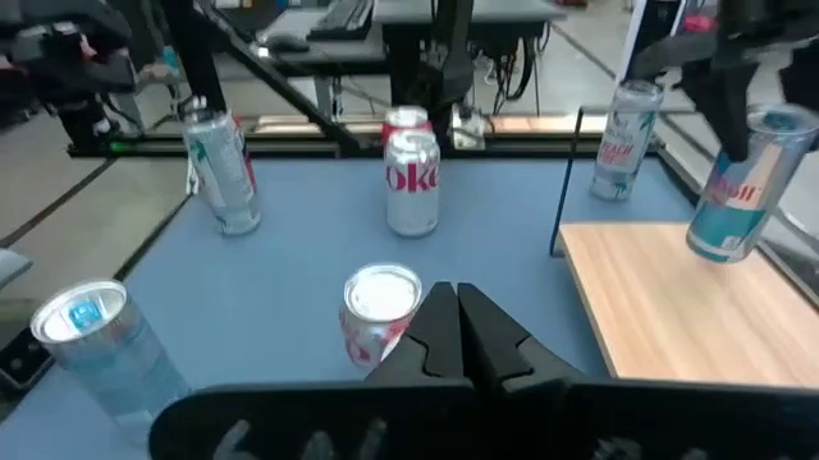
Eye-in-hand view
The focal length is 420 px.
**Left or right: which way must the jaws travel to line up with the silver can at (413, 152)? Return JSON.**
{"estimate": "left"}

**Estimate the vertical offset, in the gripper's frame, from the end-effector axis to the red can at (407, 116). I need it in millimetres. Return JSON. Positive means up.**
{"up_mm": 9}

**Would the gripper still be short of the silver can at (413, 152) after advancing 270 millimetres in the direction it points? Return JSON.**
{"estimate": true}

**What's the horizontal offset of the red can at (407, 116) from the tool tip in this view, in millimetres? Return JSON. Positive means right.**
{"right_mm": -20}

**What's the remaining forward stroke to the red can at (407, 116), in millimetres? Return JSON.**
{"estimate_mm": 436}

